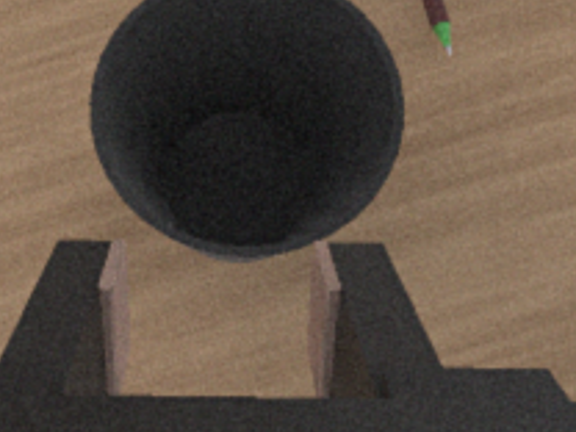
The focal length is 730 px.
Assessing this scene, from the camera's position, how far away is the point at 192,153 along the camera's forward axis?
28.6 cm

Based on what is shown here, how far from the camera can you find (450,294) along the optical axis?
0.939ft

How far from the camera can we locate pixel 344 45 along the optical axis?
0.232 meters

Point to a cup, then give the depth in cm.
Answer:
(247, 112), 29.2 cm

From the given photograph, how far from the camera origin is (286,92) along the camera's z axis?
27.3 cm
